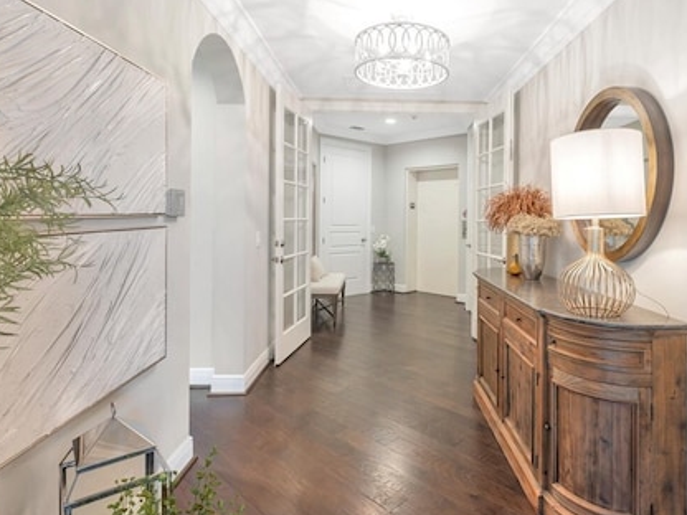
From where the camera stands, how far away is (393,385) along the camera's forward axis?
3213 mm

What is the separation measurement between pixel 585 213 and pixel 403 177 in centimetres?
540

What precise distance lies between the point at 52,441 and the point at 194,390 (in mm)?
1929

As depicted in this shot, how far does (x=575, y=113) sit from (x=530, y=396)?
1.75 meters

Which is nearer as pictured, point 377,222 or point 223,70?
point 223,70

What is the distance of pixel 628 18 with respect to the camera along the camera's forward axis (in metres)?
1.81

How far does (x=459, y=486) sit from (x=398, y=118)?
412cm

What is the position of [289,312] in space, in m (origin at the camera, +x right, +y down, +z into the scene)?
(-0.45, 0.49, 3.97)

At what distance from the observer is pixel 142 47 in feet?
6.01

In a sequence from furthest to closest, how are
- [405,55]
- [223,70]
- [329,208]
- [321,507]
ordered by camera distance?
[329,208]
[223,70]
[405,55]
[321,507]

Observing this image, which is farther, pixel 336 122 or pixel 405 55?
pixel 336 122

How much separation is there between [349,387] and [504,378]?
1.26 m

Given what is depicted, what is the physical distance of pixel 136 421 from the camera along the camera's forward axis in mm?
1944

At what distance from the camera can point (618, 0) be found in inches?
74.4

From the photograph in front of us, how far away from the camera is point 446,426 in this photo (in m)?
2.57

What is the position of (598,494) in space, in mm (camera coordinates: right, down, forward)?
(1006, 922, 1566)

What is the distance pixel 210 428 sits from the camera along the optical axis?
2.75m

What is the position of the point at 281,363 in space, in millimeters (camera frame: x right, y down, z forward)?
(-485, 884, 3715)

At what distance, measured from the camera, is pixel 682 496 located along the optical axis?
1.44 meters

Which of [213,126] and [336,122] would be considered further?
[336,122]

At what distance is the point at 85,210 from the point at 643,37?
2.44 m

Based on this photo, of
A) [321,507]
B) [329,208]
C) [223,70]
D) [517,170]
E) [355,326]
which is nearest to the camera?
[321,507]

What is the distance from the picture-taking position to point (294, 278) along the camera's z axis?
4054 mm
